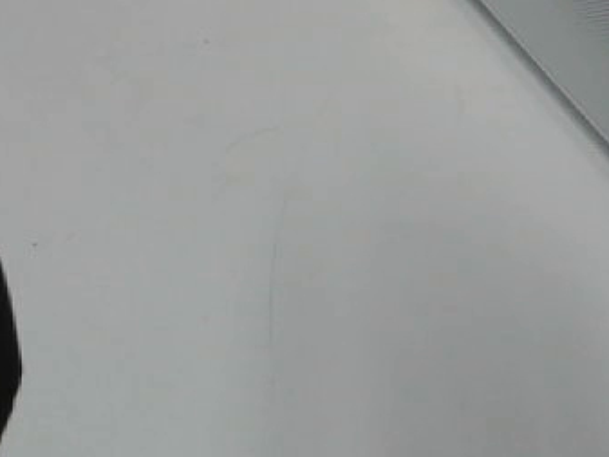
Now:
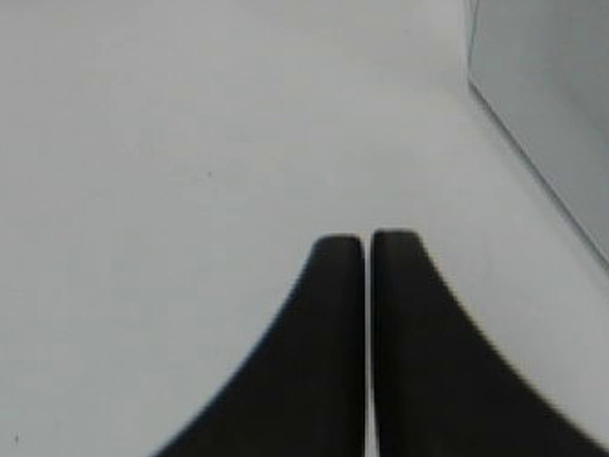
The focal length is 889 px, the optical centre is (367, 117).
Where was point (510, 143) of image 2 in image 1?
[479, 15]
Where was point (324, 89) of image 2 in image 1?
out of view
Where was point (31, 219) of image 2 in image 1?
[43, 78]
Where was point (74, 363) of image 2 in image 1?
[85, 187]
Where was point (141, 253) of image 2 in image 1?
[144, 103]
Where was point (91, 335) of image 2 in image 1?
[99, 165]
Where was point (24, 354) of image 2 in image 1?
[39, 181]
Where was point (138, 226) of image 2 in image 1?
[140, 83]
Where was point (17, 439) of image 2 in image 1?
[34, 245]
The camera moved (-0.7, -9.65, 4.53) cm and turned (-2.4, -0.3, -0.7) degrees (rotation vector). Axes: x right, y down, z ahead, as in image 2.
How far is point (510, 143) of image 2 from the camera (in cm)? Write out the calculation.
Same point in image 1: (479, 15)
Lens distortion: small
Without the rotation = (479, 15) rotated by (2.4, 0.3, 0.7) degrees = (486, -22)
Shift in y = -22 - 143 = -165 px
Pixels from centre = -22 - 117 = -139 px
Depth = (focal length * move down - pixels from centre * move ahead) / shift = (889 * (-9.65) - (-139) * 4.53) / (-165) = (-8578.85 - (-629.67)) / (-165) = -7949.18 / (-165) = 48.2 cm
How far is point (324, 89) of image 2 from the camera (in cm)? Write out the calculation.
Same point in image 1: out of view, so can't triangulate
Estimated depth ~ 51.0 cm
